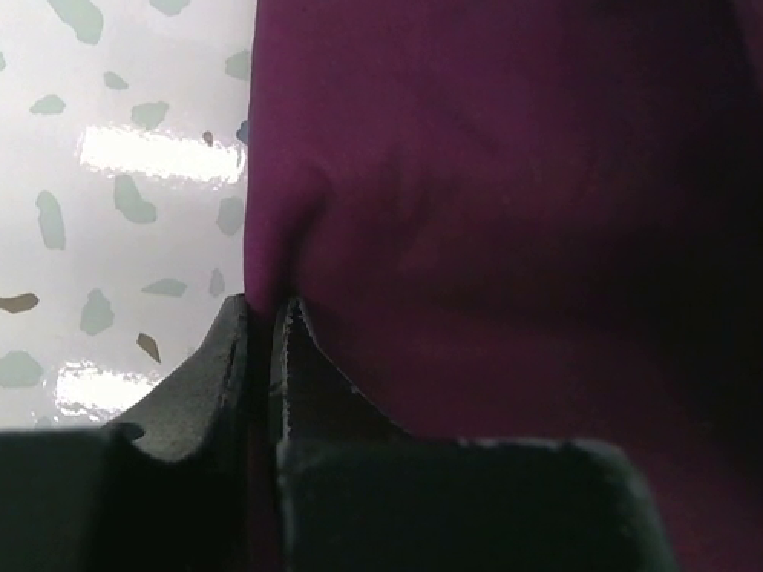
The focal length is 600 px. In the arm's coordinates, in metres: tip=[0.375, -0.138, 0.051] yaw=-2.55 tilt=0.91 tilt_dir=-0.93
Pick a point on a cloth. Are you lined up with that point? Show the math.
Cloth: pixel (492, 69)
Where the gripper would land if it went straight down: (280, 301)
Error right in the picture ≈ 0.066 m
Error up in the picture ≈ 0.071 m
Picture right, in the arm's axes = (cos(yaw), sin(yaw)) = (cos(-2.55), sin(-2.55)) = (-0.830, -0.558)
Picture up, in the arm's axes = (-sin(yaw), cos(yaw)) = (0.558, -0.830)
Move = error right * picture right + error up * picture up = 0.066 * (-0.830, -0.558) + 0.071 * (0.558, -0.830) = (-0.015, -0.096) m
New position = tip + move = (0.375, -0.138) + (-0.015, -0.096) = (0.360, -0.234) m
Distance to move = sqrt((-0.015)^2 + (-0.096)^2) = 0.097 m
Lined up (within 0.02 m)? 0.097 >= 0.02, so no
